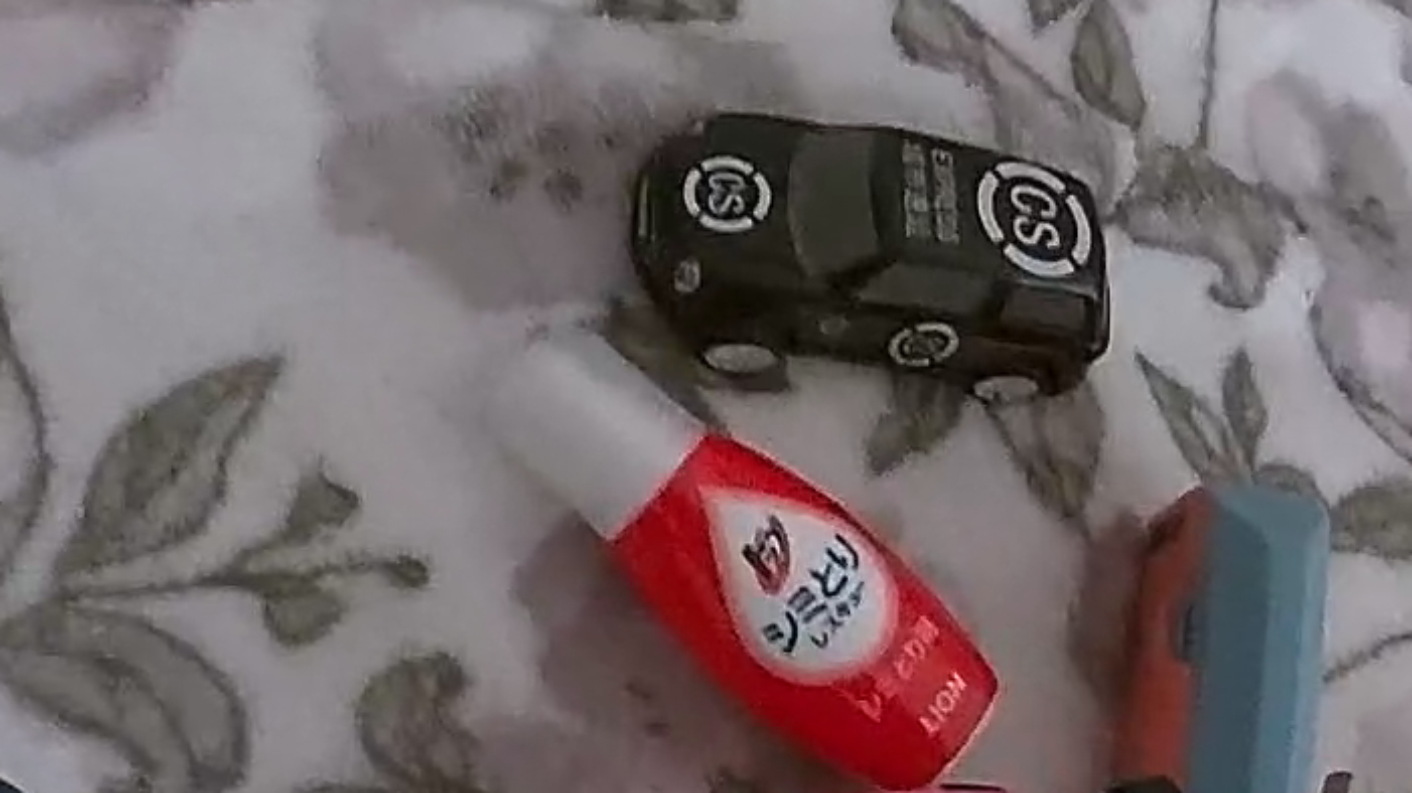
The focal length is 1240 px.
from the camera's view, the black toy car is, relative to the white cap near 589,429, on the right.
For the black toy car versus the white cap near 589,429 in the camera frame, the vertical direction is up.
